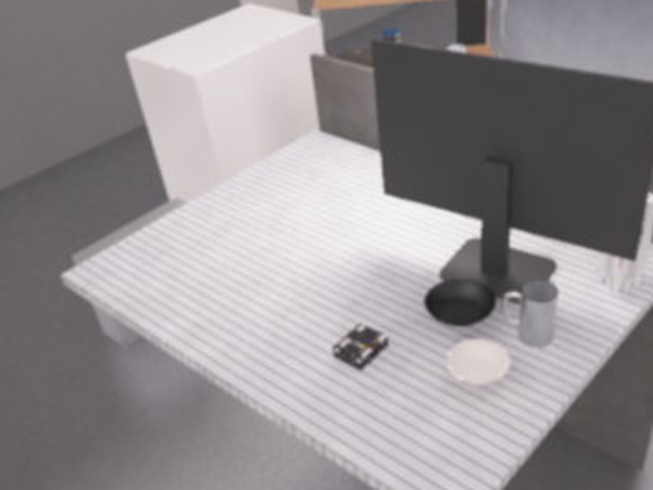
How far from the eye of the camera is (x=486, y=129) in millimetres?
1394

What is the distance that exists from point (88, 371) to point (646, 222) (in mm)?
1989

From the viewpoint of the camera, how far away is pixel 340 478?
210.9cm

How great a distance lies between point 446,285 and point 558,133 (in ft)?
1.278

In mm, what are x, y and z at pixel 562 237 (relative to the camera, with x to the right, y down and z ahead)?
(467, -15, 1417)

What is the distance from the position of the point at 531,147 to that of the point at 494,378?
1.435 ft

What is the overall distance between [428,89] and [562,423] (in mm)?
1212

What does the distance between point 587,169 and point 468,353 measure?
1.318 feet

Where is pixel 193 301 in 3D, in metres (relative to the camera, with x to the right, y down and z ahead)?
(-0.287, 0.125, 1.610)

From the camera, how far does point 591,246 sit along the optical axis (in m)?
1.387

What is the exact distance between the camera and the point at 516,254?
1.595m

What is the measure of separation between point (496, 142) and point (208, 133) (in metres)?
1.277

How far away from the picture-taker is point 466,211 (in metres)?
1.529

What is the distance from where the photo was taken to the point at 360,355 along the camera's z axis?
1367mm

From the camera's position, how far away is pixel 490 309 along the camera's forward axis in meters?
1.439

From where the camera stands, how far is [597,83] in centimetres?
121.7

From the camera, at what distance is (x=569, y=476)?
6.581 feet

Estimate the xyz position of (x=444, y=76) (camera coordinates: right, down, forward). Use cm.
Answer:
(22.5, -31.7, 139.0)
